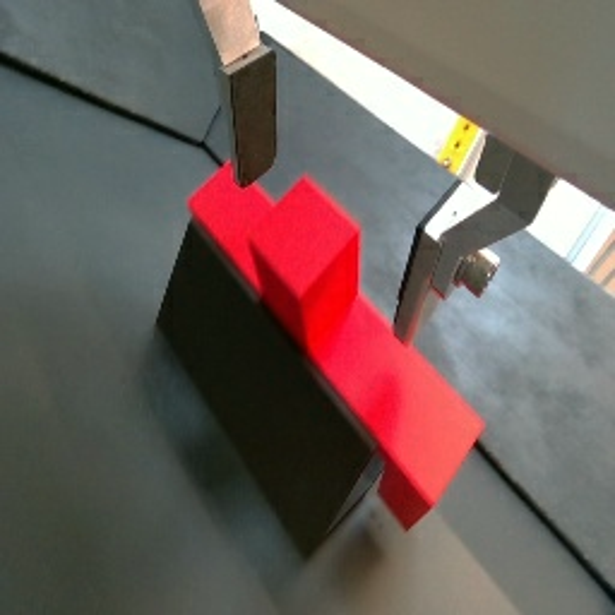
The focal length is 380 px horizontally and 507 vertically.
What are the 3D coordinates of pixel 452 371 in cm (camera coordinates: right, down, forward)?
(14.5, 4.4, 35.7)

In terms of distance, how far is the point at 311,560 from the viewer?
0.154 meters

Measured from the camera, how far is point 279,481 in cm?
15.9

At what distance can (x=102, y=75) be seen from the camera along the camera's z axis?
39.2 centimetres

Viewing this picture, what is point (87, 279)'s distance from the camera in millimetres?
196

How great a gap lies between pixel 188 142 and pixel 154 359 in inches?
14.70

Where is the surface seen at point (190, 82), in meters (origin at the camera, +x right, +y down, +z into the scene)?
(-0.143, -0.224, 0.491)

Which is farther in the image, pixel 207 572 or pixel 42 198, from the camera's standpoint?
pixel 42 198

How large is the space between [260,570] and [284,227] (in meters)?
0.096

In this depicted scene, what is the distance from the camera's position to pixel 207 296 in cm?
18.0

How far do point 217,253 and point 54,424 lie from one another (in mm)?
83

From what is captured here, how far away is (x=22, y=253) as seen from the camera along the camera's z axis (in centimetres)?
18.2

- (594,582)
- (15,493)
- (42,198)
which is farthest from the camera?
(594,582)

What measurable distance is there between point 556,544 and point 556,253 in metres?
0.228

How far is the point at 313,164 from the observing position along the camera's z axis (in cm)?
48.3

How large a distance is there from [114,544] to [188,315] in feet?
0.292

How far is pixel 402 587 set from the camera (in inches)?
6.75

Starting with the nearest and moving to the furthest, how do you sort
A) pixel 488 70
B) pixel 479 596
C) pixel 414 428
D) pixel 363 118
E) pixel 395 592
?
pixel 488 70, pixel 414 428, pixel 395 592, pixel 479 596, pixel 363 118

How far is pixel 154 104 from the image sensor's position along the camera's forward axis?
0.446 m

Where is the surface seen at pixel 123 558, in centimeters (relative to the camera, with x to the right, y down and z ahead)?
(-5.5, 5.8, 11.5)

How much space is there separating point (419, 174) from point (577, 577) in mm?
336

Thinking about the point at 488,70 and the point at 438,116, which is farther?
the point at 438,116
